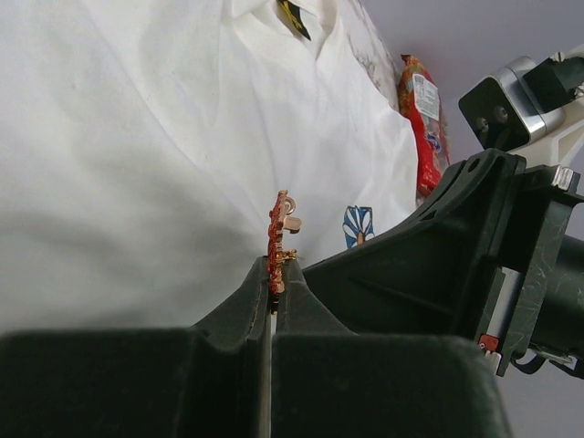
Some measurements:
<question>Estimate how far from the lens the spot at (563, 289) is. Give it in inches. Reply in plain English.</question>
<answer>The spot at (563, 289) has a depth from the camera of 5.8 in.</answer>
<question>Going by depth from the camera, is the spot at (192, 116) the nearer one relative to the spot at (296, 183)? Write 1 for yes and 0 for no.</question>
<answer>1</answer>
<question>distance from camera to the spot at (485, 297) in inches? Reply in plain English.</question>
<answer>In this image, the depth of the spot at (485, 297) is roughly 5.6 in.</answer>
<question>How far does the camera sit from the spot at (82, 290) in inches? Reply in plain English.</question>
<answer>From where the picture was taken, the spot at (82, 290) is about 4.5 in away.</answer>
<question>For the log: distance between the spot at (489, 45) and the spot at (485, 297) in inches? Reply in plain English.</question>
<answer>The distance separating the spot at (489, 45) and the spot at (485, 297) is roughly 23.5 in.</answer>
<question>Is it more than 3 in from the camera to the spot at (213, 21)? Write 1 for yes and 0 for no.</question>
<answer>1</answer>
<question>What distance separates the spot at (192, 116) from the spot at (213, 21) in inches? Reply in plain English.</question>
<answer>The spot at (213, 21) lies at a distance from the spot at (192, 116) of about 2.2 in.</answer>
